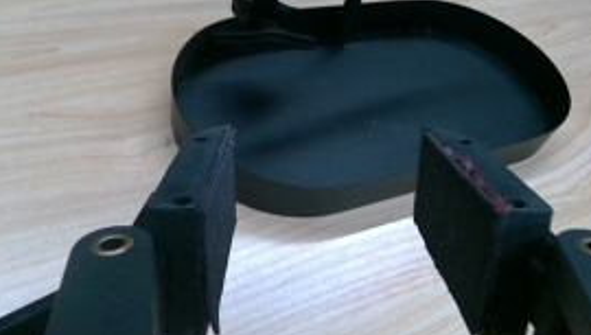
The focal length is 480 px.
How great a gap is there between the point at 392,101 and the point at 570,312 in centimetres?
29.3

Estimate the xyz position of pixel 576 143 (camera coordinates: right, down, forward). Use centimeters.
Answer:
(21.5, -1.9, 36.7)

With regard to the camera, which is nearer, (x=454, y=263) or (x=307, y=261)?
(x=454, y=263)

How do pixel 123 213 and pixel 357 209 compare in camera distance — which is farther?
pixel 357 209

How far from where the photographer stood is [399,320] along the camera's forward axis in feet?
0.803

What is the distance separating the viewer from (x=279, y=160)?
0.951 feet

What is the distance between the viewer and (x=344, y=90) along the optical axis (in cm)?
34.2

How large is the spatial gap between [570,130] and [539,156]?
51 mm

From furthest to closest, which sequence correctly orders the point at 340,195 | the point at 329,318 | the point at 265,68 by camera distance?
the point at 265,68 > the point at 340,195 > the point at 329,318

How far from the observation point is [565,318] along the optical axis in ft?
0.212

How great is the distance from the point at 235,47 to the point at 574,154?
0.263 m

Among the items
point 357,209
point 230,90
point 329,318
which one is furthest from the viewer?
point 230,90

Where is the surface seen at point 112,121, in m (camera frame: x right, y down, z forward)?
(-0.110, -0.028, 0.283)

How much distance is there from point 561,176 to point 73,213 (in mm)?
317

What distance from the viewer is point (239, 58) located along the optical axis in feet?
1.115

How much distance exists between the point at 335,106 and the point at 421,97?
7.2cm

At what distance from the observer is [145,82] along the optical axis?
30.8cm

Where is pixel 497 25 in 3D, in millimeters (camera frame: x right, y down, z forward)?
(169, -119, 394)

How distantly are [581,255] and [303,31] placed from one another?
30.9 cm

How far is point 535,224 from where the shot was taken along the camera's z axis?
73mm

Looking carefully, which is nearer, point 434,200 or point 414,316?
point 434,200

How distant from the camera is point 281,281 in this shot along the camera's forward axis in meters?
0.244

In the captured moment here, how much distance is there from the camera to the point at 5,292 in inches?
8.28
